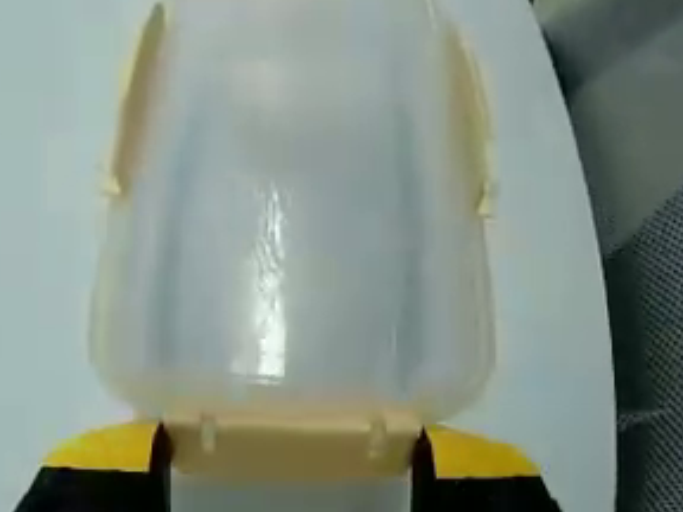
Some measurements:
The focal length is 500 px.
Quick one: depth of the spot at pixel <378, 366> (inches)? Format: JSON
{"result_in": 6.6}

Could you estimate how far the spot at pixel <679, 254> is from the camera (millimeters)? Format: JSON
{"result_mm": 232}

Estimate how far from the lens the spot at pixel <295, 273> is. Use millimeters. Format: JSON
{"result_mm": 172}

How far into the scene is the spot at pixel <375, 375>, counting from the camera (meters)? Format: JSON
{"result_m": 0.167}

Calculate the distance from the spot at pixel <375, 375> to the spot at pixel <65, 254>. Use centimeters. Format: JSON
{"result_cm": 14.2}

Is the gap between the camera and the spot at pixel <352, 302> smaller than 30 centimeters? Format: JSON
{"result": true}

